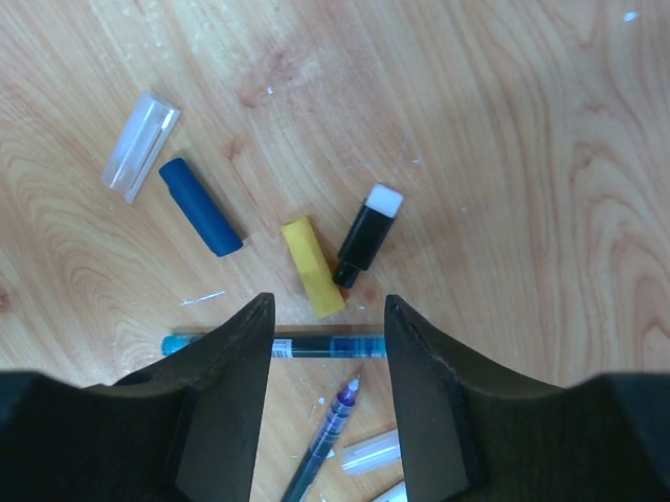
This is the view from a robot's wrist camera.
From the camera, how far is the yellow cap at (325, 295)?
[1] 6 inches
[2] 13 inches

1

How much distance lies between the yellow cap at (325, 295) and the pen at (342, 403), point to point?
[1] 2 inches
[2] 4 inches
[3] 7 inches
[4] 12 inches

1

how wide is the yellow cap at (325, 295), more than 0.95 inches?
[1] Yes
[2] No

2

